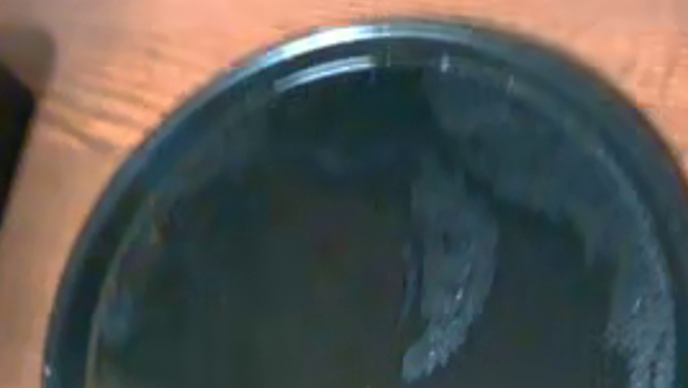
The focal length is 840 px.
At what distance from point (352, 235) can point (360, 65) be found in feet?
0.334

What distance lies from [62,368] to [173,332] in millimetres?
67

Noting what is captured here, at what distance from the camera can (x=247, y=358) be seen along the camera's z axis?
1.529 ft

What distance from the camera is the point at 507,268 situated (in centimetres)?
42.7

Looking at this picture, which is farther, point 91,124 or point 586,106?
point 91,124

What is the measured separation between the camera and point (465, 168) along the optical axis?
1.496 feet

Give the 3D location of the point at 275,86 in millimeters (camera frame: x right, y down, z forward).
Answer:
(-37, -63, 513)

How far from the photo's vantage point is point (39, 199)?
1.866 ft

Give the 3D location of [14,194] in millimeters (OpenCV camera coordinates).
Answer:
(-210, 2, 578)

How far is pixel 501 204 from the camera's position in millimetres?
441

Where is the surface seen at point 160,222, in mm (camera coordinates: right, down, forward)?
(-107, 18, 518)

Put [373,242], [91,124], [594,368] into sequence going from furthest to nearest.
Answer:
[91,124] → [373,242] → [594,368]

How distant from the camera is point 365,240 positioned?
0.465m

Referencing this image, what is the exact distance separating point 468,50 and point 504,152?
63mm

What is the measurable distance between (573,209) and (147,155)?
0.254 m

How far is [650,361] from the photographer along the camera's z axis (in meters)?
0.381

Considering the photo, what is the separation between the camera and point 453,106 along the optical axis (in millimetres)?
471

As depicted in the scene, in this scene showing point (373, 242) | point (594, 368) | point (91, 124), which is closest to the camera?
point (594, 368)

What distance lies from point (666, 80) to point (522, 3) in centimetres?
9.8

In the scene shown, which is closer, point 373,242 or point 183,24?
point 373,242

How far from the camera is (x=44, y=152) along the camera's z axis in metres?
0.580

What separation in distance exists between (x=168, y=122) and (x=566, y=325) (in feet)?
0.872
